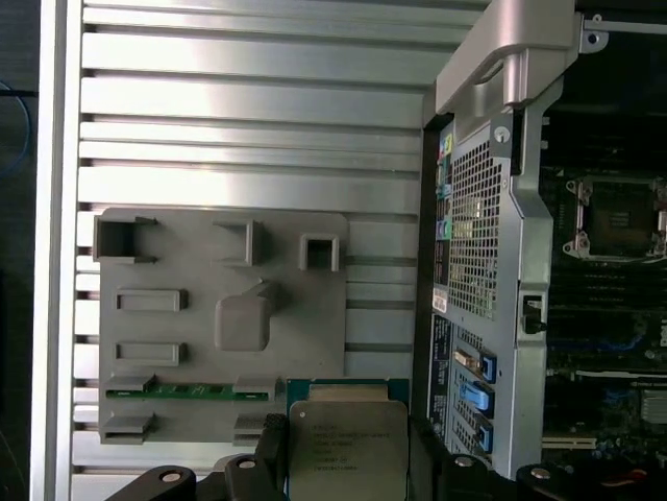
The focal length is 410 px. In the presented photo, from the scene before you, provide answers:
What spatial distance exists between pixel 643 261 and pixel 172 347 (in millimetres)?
425

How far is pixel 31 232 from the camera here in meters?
1.183

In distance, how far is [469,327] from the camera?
275 millimetres

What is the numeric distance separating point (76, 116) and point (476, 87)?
33.8cm

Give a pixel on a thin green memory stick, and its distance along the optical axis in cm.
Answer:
(193, 391), 35.2 cm

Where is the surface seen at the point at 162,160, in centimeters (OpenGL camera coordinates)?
(-15.4, 8.6, -36.8)

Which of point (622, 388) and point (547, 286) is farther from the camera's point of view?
point (622, 388)

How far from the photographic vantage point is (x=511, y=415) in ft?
0.697

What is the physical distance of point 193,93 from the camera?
36.8cm

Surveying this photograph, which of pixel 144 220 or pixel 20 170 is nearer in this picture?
pixel 144 220

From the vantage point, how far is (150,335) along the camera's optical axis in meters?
0.364

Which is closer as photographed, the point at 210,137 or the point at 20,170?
the point at 210,137

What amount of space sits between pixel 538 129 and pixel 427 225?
14.6 centimetres

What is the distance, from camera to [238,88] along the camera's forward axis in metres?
0.369

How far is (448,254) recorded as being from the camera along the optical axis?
325mm

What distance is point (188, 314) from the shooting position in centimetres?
36.5

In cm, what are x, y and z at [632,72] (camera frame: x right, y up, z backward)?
(19.9, 12.2, -27.2)

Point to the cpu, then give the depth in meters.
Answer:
(346, 444), 0.140 meters

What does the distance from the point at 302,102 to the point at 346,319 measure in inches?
7.89
